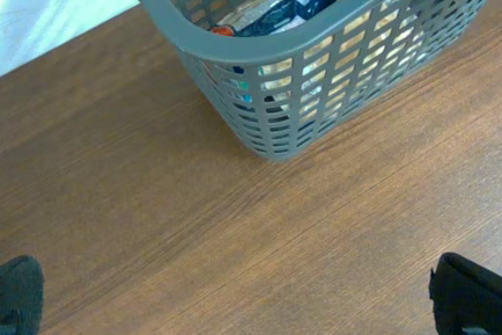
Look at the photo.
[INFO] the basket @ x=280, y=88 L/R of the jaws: right
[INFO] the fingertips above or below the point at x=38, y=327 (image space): above
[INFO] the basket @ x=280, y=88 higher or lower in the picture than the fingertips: higher
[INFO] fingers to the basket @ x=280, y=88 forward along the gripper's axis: 0.21 m
